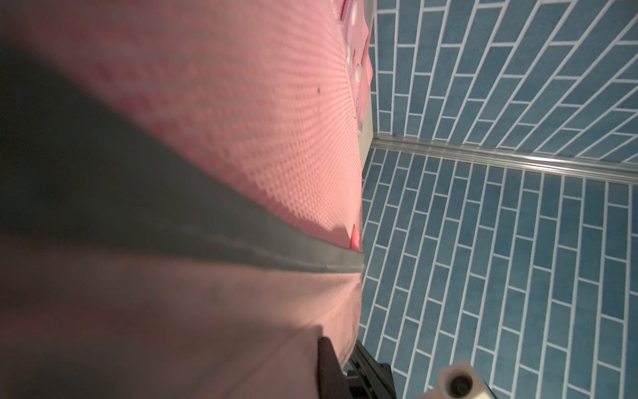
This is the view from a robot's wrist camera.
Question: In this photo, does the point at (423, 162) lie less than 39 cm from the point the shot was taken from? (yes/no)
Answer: No.

